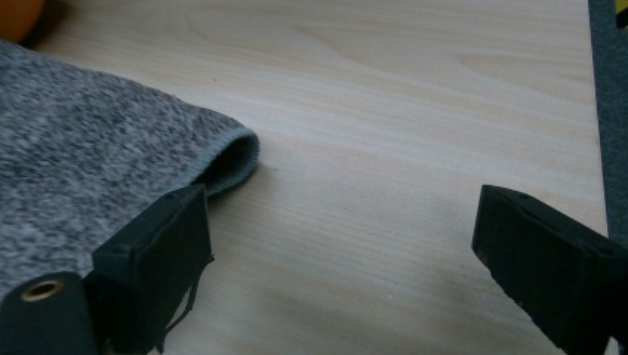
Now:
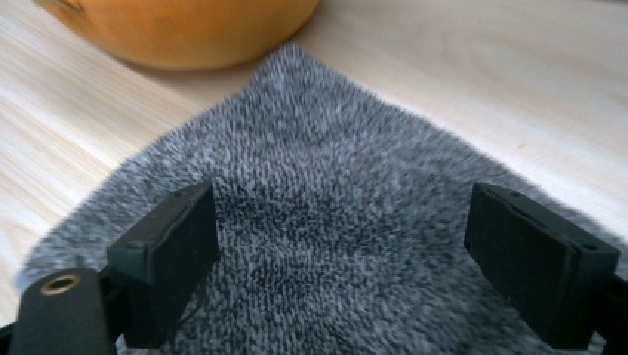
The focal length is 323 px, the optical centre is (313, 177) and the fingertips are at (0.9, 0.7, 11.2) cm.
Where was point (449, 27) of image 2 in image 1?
[173, 6]
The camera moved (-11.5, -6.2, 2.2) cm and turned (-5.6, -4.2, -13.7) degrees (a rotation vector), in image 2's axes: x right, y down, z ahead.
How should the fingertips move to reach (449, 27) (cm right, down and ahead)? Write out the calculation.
In image 1: (173, 6)
Lens distortion: small
With the camera's turn undone = (173, 6) rotated by (5.6, 4.2, 13.7) degrees = (242, -59)
Parallax in x = 242 - 449 = -207 px
Pixels from centre = 242 - 313 = -71 px
Depth = (focal length · move right - pixels from centre · move ahead) / parallax = (323 · (-11.5) - (-71) · 2.2) / (-207) = (-3714.5 - (-156.2)) / (-207) = -3558.3 / (-207) = 17.2 cm
Right of the camera = (x - centre x) · depth / focal length = (449 - 313) · 17.2 / 323 = 7.2 cm
Down from the camera = (y - centre y) · depth / focal length = (27 - 177) · 17.2 / 323 = -8.0 cm
From the fingertips = (right, down, depth) - fingertips = (7.2, -8.0, 17.2) - (0.9, 0.7, 11.2) = (6.3, -8.7, 6.0) cm
Is that point where the fingertips would close? no
